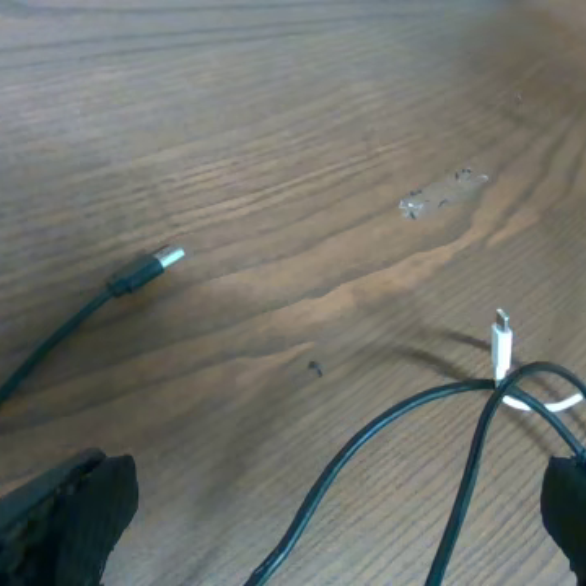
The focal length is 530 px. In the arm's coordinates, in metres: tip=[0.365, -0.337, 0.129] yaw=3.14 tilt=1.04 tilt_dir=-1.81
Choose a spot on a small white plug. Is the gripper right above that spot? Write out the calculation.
Small white plug: at (500, 326)
Going straight down, the gripper lands at: (211, 545)
Gap right in the picture ≈ 0.147 m
Gap up in the picture ≈ 0.121 m
Picture right, in the arm's axes = (cos(yaw), sin(yaw)) = (cos(3.14), sin(3.14)) = (-1.000, 0.002)
Picture up, in the arm's axes = (-sin(yaw), cos(yaw)) = (-0.002, -1.000)
Move = gap right × picture right + gap up × picture up = 0.147 × (-1.000, 0.002) + 0.121 × (-0.002, -1.000) = (-0.147, -0.121) m
Target = tip + move = (0.365, -0.337) + (-0.147, -0.121) = (0.218, -0.458) m
Distance to move = √((-0.147)² + (-0.121)²) = 0.190 m
Lined up (within 0.02 m)? 0.190 ≥ 0.02, so no
